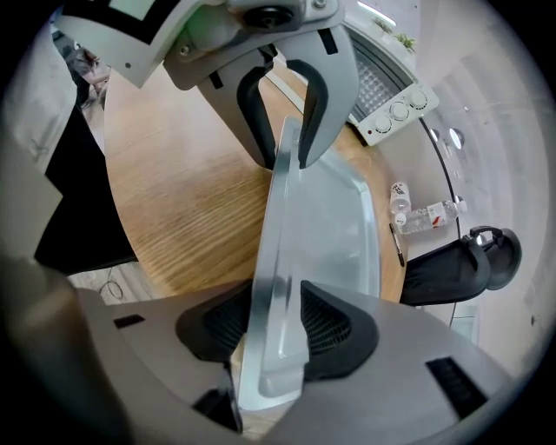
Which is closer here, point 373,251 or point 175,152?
point 175,152

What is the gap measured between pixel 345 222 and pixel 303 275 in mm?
89

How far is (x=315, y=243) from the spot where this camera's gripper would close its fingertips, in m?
0.06

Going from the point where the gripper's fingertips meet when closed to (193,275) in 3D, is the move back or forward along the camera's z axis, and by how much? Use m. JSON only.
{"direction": "back", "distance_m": 0.022}

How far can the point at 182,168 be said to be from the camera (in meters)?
0.10

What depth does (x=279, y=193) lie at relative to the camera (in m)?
0.11

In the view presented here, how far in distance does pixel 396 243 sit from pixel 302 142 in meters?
0.38

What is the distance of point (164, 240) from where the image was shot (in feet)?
0.26

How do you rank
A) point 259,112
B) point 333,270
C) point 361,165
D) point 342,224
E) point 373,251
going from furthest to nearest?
point 361,165
point 373,251
point 342,224
point 333,270
point 259,112

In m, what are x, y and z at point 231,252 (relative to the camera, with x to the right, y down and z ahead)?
(-0.039, 0.027, 0.103)

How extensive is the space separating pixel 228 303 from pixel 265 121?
5.08 inches

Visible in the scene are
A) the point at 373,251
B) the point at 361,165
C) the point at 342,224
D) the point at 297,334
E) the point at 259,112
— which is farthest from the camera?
the point at 361,165

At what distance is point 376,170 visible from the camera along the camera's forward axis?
347 mm

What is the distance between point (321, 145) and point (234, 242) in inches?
4.18

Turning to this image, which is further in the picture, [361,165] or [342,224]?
[361,165]

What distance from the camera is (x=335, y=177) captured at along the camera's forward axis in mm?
175

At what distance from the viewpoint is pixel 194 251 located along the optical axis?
89 mm

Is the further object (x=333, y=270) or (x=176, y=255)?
(x=333, y=270)

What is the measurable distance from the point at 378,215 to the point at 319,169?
0.21 m

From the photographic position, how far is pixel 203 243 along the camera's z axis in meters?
0.09

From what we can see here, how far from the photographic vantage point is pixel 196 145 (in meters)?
0.11

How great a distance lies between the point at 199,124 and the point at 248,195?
103 millimetres

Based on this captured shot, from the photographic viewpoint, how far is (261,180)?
134 mm

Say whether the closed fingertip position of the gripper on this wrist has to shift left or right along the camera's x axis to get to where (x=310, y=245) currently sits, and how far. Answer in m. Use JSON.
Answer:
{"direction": "right", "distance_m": 0.040}

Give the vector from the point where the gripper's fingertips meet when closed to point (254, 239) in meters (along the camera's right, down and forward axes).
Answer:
(-0.015, -0.036, 0.009)

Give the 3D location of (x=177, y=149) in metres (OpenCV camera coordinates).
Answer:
(-0.097, -0.067, 0.099)

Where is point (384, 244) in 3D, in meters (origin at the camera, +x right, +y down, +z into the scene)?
(0.238, 0.056, 0.247)
